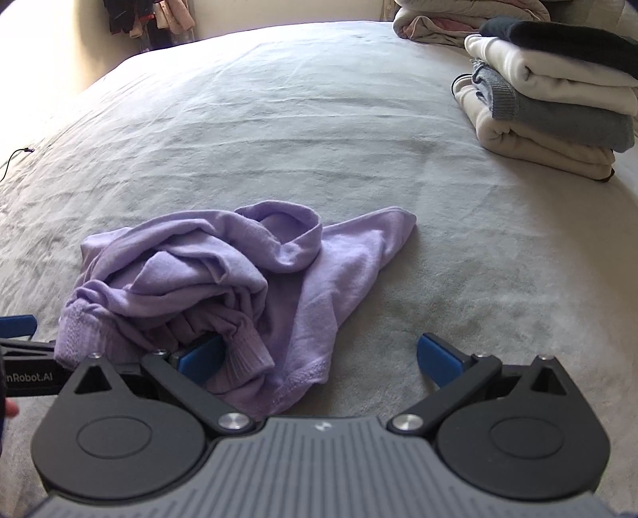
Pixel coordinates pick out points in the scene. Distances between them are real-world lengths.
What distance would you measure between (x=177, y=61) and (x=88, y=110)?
13.76 inches

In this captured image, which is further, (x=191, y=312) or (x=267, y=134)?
(x=267, y=134)

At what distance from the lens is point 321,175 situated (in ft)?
0.784

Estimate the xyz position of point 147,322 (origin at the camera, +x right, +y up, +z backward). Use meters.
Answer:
(-0.069, -0.023, -0.102)

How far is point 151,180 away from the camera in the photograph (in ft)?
0.867

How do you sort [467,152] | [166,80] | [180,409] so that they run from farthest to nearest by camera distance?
[166,80] > [467,152] > [180,409]

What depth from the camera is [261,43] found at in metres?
0.707

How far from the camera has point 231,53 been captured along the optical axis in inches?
25.52

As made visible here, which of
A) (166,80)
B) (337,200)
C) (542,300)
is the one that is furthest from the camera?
(166,80)

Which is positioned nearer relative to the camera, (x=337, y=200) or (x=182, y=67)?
(x=337, y=200)

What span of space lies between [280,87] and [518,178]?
1.166 ft

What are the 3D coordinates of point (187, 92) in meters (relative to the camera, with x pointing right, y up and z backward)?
(-0.253, 0.328, -0.452)

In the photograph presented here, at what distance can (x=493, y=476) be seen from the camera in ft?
0.120

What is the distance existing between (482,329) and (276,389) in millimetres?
112

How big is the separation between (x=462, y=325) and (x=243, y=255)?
11.9 centimetres

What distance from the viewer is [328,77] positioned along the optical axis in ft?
1.342

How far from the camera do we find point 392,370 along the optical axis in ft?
0.447

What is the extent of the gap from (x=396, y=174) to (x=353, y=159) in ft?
0.136

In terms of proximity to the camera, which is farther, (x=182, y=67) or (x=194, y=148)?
(x=182, y=67)

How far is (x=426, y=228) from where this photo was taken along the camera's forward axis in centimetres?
19.3

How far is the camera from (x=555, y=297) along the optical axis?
149 mm

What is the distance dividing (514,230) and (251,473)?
0.731 ft

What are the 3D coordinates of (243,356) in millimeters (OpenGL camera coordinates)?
(-31, -37, -114)
